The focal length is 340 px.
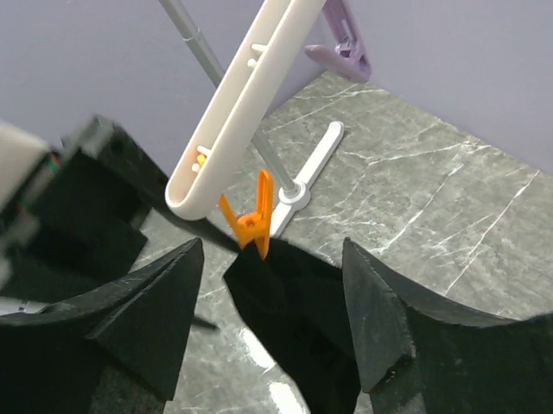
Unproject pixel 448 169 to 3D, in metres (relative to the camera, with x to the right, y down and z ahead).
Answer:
(0.286, -0.062, 0.581)

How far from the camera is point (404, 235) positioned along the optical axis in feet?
1.801

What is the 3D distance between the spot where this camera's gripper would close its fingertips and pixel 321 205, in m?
0.502

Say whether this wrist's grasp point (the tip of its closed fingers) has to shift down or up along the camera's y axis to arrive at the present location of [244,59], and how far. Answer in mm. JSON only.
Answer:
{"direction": "up", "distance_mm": 96}

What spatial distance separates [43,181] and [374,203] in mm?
521

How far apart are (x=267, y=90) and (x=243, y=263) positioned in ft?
0.334

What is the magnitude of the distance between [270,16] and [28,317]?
17.2 cm

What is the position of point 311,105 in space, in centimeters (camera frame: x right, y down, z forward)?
(6.9, -24.0, 81.6)

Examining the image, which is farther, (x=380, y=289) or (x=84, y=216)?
(x=84, y=216)

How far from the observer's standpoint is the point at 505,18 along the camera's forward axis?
0.427 meters

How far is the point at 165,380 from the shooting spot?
104 mm

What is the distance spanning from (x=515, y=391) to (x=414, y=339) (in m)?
0.024

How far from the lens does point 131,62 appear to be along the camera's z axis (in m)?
0.656

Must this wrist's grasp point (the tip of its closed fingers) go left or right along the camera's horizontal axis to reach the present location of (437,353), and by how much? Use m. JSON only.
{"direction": "right", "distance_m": 0.031}

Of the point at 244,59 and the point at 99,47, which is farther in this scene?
the point at 99,47

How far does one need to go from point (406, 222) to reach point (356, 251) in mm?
469

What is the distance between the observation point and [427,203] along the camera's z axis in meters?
0.563

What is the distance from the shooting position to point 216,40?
0.713 metres

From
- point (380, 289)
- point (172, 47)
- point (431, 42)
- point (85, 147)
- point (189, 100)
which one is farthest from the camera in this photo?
point (189, 100)

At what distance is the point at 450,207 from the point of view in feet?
1.784

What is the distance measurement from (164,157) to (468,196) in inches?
25.33

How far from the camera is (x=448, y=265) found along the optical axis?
498 mm

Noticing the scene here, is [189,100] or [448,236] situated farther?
[189,100]

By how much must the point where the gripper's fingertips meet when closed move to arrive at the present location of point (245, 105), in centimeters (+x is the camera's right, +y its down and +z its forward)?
(-1.3, -6.8, 2.0)

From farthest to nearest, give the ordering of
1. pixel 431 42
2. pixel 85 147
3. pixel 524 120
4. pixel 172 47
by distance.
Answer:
1. pixel 172 47
2. pixel 431 42
3. pixel 524 120
4. pixel 85 147

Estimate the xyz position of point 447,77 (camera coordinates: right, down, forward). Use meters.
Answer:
(0.280, -0.219, 0.575)

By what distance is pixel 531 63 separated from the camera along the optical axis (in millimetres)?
434
